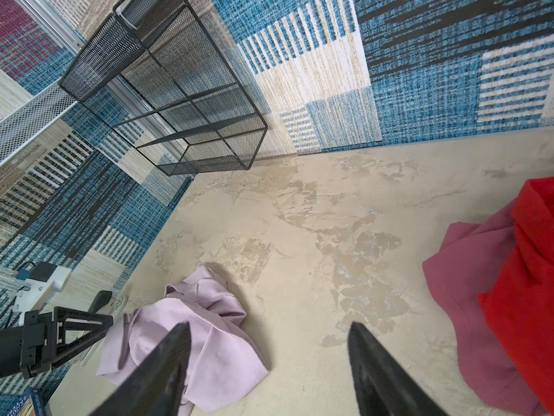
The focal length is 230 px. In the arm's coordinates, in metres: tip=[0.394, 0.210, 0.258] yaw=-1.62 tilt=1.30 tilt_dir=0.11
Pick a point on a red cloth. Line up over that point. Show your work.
Red cloth: pixel (544, 305)
Where the gripper would land: (382, 410)
Offset right in the picture ≈ 0.141 m
Offset up in the picture ≈ 0.038 m
Picture right, in the arm's axes = (cos(yaw), sin(yaw)) = (cos(-1.62), sin(-1.62)) = (-0.049, -0.999)
Picture up, in the arm's axes = (-sin(yaw), cos(yaw)) = (0.999, -0.049)
Move = offset right × picture right + offset up × picture up = 0.141 × (-0.049, -0.999) + 0.038 × (0.999, -0.049) = (0.031, -0.143) m
New position = tip + move = (0.394, 0.210) + (0.031, -0.143) = (0.425, 0.067) m
Distance to move = √(0.031² + (-0.143)²) = 0.146 m
Lined up already (within 0.02 m)? 0.146 ≥ 0.02, so no
